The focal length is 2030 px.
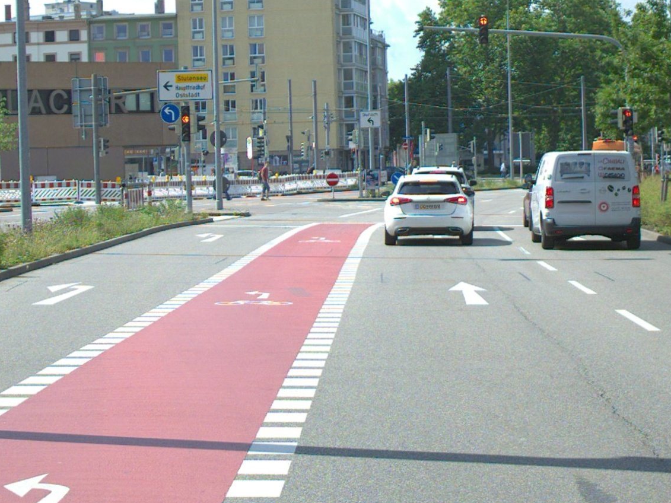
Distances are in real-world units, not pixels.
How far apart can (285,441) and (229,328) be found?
8.03 m

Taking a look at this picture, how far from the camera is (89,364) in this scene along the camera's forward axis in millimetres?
15824

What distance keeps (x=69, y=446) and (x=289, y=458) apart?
1267mm

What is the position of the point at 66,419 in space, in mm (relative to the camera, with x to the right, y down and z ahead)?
(-1625, 1003, 12242)

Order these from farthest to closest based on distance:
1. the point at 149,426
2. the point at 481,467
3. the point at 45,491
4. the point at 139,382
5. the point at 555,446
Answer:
the point at 139,382 > the point at 149,426 > the point at 555,446 > the point at 481,467 > the point at 45,491

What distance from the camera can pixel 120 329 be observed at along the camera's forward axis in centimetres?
1932

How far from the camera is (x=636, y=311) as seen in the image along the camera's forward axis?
21.9m

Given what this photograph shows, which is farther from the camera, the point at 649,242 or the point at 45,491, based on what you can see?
the point at 649,242

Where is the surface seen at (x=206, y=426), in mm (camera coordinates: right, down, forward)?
(-764, 1025, 11997)

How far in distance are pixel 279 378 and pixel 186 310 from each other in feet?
24.2

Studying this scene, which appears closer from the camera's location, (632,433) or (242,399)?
(632,433)

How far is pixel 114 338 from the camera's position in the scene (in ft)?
60.1

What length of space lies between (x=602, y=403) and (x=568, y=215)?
83.2 ft

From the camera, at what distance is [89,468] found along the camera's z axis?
10.4 m

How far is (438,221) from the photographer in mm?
40728

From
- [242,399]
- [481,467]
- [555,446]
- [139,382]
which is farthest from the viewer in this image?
[139,382]

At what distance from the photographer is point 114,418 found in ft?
40.8

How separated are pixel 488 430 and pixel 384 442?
0.79 metres

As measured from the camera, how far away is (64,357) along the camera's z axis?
1639 cm

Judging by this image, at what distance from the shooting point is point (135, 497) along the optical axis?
9385 mm

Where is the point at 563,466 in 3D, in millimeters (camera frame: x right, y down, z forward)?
(1163, 1088, 10415)

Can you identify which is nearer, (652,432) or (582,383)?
(652,432)

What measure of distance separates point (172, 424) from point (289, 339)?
626cm
